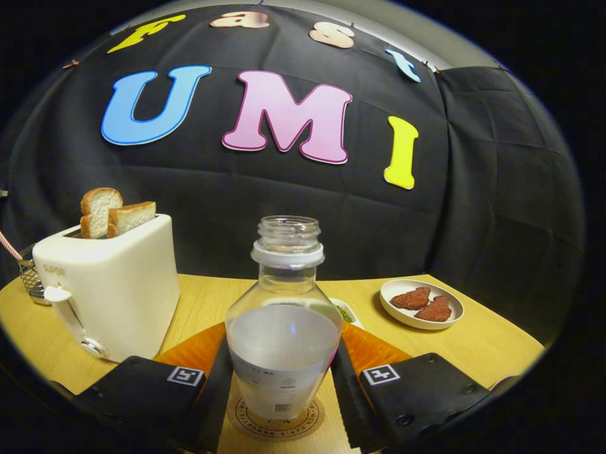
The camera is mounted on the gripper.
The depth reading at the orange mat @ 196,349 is 83 mm.
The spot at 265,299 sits 94 mm from the camera.
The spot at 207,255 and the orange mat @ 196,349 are 436 mm apart.
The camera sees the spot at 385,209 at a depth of 661 mm.
